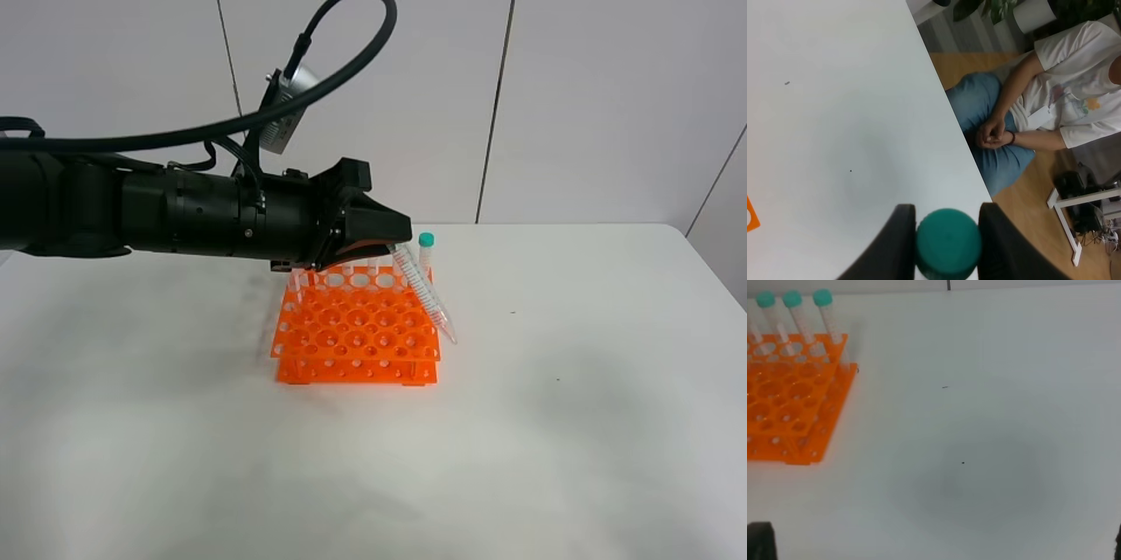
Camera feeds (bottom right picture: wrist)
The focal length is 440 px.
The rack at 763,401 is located 417mm from the end effector's fingertips.
